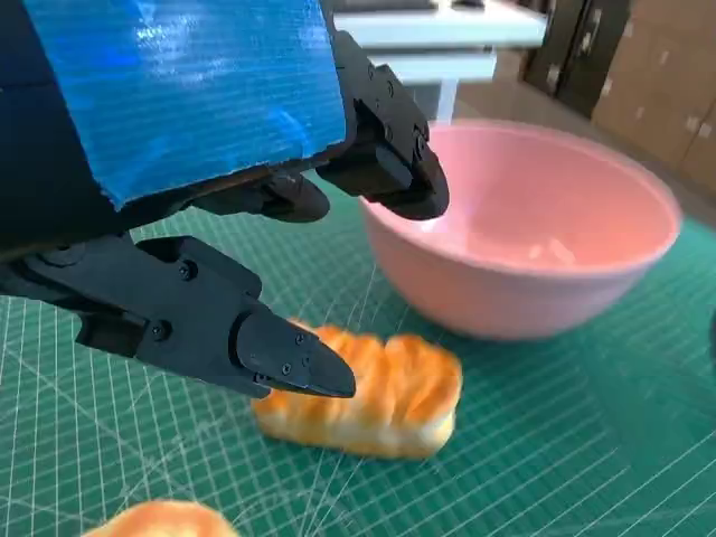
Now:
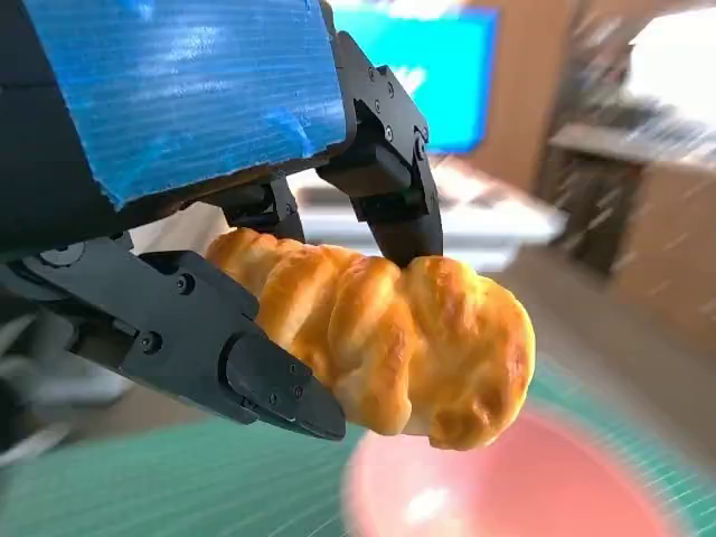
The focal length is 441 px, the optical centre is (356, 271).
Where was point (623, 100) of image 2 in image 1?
out of view
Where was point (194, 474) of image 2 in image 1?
[210, 229]
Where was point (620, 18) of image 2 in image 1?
out of view
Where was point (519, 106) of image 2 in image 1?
out of view
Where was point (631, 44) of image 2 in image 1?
out of view
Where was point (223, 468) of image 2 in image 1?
[238, 223]
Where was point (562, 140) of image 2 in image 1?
out of view
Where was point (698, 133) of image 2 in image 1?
out of view
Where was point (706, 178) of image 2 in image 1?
out of view
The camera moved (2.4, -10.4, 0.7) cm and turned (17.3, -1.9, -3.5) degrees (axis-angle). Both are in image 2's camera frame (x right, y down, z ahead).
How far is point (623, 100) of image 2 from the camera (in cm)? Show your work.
Same point in image 1: out of view, so can't triangulate
Depth by eye ≈ 256.5 cm
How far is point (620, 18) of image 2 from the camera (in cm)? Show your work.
Same point in image 1: out of view, so can't triangulate
Depth by eye ≈ 257.1 cm
